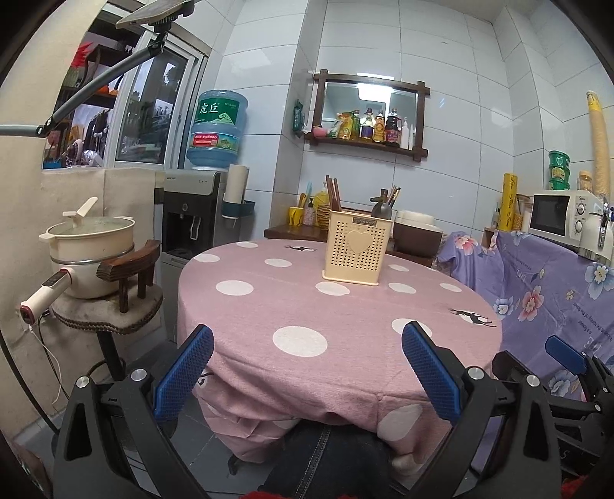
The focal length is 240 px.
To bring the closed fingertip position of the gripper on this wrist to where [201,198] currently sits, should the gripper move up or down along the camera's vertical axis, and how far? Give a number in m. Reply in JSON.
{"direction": "up", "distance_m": 0.288}

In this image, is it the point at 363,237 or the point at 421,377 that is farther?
the point at 363,237

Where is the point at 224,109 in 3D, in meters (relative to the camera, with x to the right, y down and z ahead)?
(-0.380, -0.677, 0.873)

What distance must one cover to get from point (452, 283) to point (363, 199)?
3.011 feet

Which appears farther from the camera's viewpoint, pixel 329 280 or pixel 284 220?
pixel 284 220

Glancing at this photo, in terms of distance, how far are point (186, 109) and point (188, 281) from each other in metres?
1.104

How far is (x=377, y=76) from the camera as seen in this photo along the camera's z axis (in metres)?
1.189

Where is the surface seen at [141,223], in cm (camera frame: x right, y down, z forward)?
(-77.2, -15.6, 88.7)

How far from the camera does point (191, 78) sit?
906 mm

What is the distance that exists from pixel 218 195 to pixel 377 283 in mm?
754

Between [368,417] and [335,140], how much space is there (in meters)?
1.410

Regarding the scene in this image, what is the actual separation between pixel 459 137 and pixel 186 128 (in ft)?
5.446

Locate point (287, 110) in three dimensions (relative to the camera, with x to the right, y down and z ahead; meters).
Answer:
(-0.103, -0.764, 1.051)

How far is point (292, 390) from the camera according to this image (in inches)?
8.43

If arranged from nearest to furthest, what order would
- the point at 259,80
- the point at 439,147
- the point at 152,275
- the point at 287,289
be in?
the point at 287,289 → the point at 152,275 → the point at 259,80 → the point at 439,147

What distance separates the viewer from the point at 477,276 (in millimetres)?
835

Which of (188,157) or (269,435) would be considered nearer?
(269,435)

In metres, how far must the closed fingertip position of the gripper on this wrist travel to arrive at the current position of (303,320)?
0.224

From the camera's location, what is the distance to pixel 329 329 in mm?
327

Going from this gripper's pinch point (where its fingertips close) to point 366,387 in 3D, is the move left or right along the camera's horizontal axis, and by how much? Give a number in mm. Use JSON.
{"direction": "right", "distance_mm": 62}

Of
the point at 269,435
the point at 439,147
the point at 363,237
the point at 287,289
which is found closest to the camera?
the point at 269,435

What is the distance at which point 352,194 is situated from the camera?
4.687 feet

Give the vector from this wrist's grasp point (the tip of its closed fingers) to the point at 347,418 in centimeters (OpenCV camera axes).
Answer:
(4.2, 13.5, 7.3)

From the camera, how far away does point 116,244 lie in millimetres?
442

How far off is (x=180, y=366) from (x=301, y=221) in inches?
52.60

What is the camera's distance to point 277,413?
25.3 centimetres

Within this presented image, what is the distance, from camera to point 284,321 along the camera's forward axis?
0.334 meters
